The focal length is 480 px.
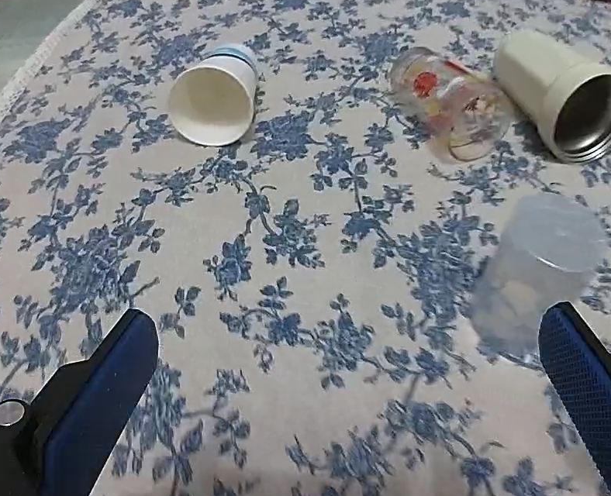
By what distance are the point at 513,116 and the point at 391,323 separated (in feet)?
0.871

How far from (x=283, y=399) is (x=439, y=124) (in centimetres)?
24.6

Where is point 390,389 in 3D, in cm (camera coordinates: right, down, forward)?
(4.4, 7.7, 24.7)

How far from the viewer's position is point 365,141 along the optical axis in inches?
15.24

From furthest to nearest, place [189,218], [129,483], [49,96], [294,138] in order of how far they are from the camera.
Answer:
1. [49,96]
2. [294,138]
3. [189,218]
4. [129,483]

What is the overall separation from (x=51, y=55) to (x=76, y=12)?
5.31 inches

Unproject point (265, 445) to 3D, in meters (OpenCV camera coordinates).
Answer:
(-0.022, 0.101, 0.229)

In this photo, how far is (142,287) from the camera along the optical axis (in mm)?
289

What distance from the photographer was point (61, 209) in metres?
0.330

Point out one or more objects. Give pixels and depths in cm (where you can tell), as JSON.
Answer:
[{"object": "cream steel tumbler", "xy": [568, 104]}, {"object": "white paper cup", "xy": [213, 104], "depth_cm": 36.2}, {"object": "printed glass", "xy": [452, 111]}]

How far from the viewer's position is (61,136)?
386 mm

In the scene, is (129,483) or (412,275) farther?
(412,275)

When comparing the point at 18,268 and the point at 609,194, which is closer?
the point at 18,268

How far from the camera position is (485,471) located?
0.215m

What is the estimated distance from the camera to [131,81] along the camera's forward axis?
0.446 m

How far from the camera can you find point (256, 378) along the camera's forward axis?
0.253 meters

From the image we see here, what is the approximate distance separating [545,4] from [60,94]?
73.1 centimetres

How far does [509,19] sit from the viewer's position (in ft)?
1.903
